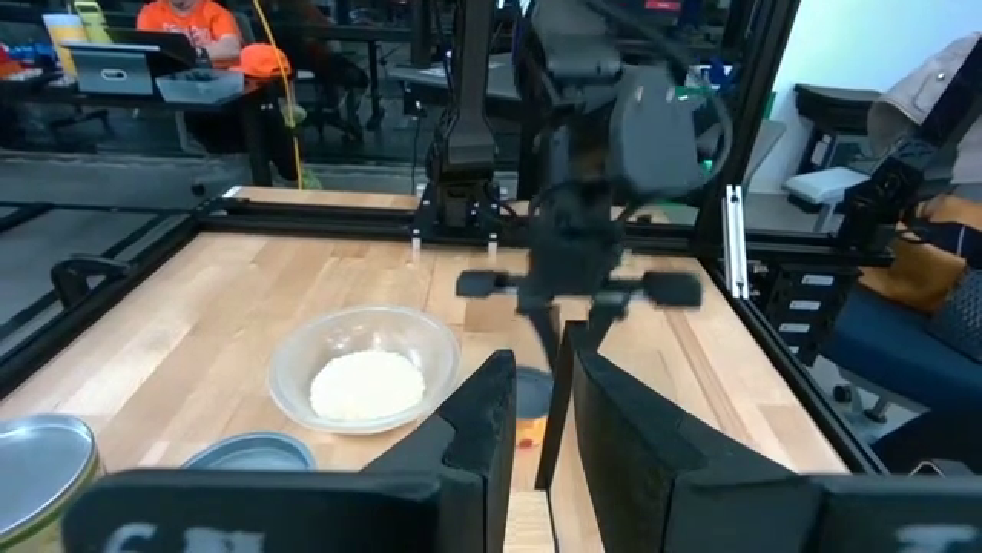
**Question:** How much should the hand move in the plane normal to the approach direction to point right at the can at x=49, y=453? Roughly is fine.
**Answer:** Correction is 0.21 m to the left and 0.09 m down.

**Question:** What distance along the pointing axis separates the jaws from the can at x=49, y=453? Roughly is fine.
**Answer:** Something like 0.08 m.

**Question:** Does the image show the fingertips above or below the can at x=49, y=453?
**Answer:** The fingertips appear above the can at x=49, y=453 in the image.

